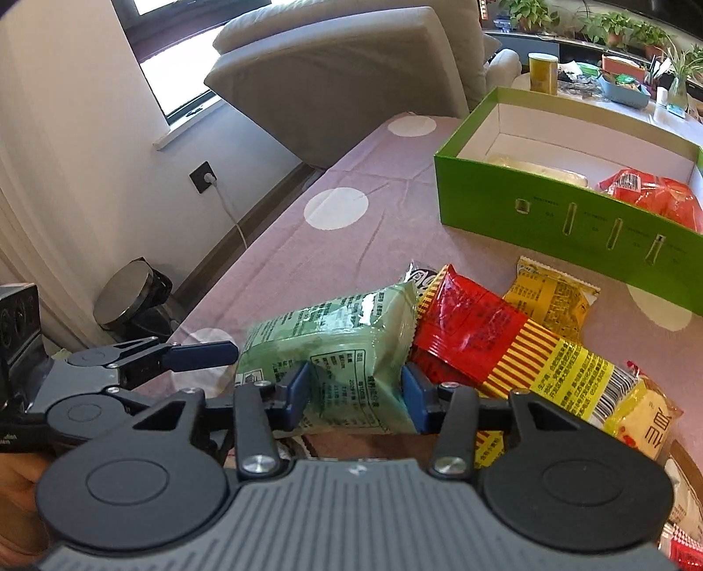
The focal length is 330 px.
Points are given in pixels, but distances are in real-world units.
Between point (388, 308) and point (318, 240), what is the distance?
177 mm

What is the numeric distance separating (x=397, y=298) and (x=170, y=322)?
85.4 centimetres

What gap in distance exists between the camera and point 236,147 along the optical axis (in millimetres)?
1040

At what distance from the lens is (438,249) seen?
0.26 m

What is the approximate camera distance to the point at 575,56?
1301mm

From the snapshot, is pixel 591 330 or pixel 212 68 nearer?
pixel 591 330

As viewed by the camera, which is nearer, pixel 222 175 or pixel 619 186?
pixel 619 186

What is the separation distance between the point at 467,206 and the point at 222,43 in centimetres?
69.4

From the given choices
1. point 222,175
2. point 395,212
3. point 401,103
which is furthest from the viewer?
point 222,175

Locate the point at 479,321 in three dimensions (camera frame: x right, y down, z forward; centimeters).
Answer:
(6.1, 1.5, 15.3)

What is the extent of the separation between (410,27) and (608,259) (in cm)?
39.6

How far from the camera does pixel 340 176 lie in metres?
0.36

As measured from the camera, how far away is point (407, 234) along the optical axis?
0.28 meters

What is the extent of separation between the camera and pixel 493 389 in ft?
0.43

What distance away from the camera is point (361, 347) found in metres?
0.13

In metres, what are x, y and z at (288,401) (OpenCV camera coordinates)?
(-0.021, 0.035, 0.098)

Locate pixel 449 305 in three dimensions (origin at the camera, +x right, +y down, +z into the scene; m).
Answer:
(0.049, 0.007, 0.165)

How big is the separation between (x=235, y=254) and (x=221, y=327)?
940 millimetres

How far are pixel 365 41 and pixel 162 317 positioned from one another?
2.646 ft

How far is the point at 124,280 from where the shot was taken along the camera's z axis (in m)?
0.74

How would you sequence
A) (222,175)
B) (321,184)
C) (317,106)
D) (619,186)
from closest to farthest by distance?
(619,186), (321,184), (317,106), (222,175)

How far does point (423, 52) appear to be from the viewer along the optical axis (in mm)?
378

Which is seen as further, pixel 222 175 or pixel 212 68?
pixel 222 175
